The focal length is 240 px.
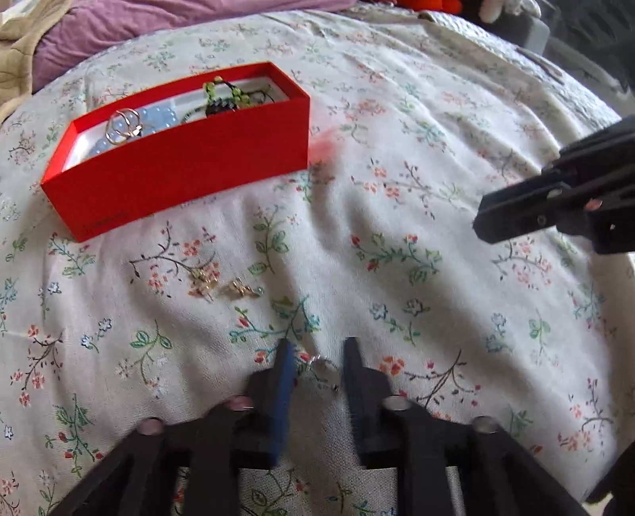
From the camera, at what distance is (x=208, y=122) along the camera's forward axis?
14.3 centimetres

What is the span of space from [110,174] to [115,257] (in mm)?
52

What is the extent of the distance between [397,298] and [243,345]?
0.267 feet

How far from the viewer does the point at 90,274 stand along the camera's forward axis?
0.142 m

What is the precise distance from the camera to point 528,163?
0.685 ft

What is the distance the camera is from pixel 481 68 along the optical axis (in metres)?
0.331

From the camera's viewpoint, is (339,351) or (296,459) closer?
(296,459)

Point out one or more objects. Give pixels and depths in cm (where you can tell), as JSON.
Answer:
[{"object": "red box", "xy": [179, 167], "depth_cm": 15.7}, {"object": "floral bedsheet", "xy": [397, 159], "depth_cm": 20.6}, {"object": "small silver ring", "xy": [324, 367]}]

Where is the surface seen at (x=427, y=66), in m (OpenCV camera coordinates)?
(0.166, -0.303, 0.341)

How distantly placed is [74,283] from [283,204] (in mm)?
147

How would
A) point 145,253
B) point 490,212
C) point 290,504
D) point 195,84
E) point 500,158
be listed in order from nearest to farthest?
point 290,504, point 490,212, point 145,253, point 195,84, point 500,158

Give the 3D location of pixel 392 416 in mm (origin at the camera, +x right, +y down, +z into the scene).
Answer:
(20, 41, 70)

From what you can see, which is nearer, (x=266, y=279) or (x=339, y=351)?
(x=339, y=351)

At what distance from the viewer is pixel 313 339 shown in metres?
0.134

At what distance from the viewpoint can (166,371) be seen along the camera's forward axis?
12.0 cm

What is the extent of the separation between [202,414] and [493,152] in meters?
0.301

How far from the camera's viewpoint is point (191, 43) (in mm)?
304

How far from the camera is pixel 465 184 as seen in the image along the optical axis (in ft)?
0.653
